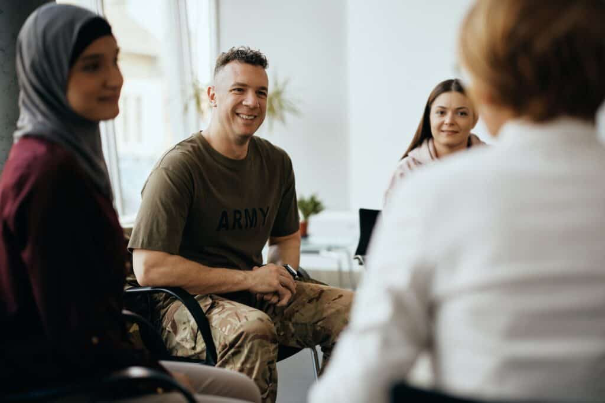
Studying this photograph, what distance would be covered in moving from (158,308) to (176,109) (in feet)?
12.0

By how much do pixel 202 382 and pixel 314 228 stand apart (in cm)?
381

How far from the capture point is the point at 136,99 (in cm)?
515

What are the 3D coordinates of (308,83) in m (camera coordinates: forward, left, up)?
(5.34, -0.05, 1.06)

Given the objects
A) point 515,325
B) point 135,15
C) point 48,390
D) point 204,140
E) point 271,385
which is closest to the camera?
point 515,325

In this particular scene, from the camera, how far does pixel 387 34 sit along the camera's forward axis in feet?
15.9

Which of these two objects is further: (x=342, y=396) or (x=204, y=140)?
(x=204, y=140)

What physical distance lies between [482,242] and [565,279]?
0.12m

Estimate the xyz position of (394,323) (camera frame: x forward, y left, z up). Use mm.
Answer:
(828, -129, -171)

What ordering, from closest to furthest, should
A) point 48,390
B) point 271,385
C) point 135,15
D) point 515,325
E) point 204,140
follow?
point 515,325
point 48,390
point 271,385
point 204,140
point 135,15

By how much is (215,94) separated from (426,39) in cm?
278

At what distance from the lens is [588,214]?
31.8 inches

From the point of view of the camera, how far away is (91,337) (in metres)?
1.20

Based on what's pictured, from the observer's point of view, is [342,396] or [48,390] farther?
[48,390]

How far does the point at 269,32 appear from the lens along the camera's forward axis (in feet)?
17.9

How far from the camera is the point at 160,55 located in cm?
539

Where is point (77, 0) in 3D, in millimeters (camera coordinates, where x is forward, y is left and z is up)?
(4465, 1692, 1516)

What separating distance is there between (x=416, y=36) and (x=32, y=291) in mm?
4152

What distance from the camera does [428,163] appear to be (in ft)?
9.21

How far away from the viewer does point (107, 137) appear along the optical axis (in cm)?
456

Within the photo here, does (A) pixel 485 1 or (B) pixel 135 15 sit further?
(B) pixel 135 15

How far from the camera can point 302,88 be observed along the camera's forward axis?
5352 millimetres

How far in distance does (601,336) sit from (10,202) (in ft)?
3.50
